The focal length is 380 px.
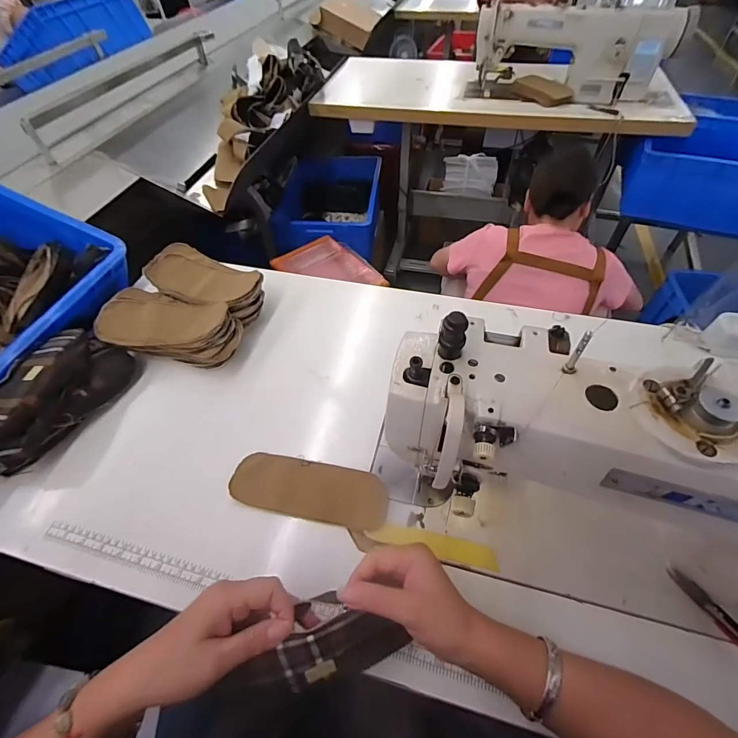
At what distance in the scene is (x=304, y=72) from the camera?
123.4 centimetres

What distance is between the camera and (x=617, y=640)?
1.241ft

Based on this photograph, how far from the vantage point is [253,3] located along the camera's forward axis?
1.68 meters

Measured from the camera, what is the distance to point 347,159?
1.51 m

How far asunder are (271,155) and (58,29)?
0.77 m

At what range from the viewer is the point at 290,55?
1.20 metres

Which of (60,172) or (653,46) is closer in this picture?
(60,172)

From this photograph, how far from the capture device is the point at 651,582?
1.271ft

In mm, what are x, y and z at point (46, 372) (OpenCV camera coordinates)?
(-414, 4, 493)

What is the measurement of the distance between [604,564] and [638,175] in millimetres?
1189

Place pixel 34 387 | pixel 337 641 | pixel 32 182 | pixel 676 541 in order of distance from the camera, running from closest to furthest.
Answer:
pixel 337 641 → pixel 676 541 → pixel 34 387 → pixel 32 182

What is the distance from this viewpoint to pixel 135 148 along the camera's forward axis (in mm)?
1013

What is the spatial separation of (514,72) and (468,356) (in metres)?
1.37

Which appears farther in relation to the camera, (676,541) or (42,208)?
(42,208)

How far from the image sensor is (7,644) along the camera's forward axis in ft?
2.34

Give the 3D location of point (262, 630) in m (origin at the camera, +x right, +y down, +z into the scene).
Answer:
(-0.086, 0.210, 0.309)

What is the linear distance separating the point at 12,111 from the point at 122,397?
0.76 metres

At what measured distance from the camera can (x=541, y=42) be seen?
1.11 m

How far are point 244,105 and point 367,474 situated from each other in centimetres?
122.7

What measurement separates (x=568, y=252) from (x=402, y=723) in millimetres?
955

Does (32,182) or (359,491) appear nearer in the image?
(359,491)

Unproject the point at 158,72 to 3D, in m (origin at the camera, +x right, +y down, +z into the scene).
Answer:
(-0.646, -0.909, 1.178)

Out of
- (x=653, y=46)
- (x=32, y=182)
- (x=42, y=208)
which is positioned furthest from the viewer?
(x=653, y=46)
